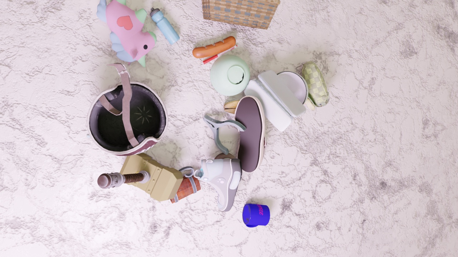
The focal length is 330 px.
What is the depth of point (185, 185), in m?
1.127
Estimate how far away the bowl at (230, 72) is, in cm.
117.2
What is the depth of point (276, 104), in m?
1.117
